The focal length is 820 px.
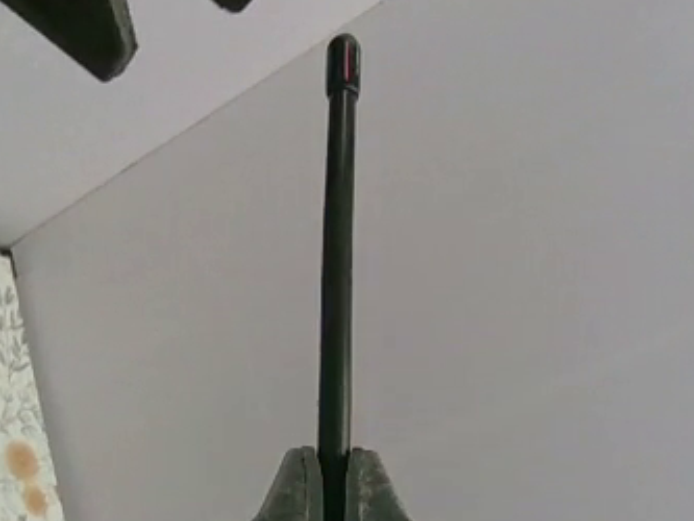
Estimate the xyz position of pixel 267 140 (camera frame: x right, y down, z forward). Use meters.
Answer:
(-0.075, -0.111, 0.796)

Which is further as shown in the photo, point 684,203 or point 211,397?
point 211,397

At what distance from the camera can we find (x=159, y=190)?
0.84m

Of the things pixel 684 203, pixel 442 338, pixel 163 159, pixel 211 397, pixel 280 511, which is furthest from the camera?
pixel 163 159

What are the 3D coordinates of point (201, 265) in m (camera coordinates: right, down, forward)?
(-0.141, 0.006, 0.799)

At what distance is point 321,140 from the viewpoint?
771 mm

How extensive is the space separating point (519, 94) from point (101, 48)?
555mm

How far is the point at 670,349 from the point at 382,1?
15.81 inches

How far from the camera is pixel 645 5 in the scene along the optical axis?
675 millimetres

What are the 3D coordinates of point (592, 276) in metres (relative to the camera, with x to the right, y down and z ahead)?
(0.192, 0.013, 0.643)

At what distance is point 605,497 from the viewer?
599 mm

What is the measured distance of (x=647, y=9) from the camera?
0.67m

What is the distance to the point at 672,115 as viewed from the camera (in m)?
0.65

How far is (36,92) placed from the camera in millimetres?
729

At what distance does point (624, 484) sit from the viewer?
0.59 m

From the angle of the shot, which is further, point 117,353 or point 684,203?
point 117,353

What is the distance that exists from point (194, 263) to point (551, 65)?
0.37 metres

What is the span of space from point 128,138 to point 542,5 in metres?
0.41

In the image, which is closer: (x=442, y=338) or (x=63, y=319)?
(x=442, y=338)

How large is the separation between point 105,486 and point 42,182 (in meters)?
0.31

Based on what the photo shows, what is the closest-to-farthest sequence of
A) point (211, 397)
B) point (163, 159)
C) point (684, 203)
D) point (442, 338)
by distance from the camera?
point (684, 203) < point (442, 338) < point (211, 397) < point (163, 159)

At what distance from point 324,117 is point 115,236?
0.25m

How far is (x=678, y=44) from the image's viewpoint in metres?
0.66
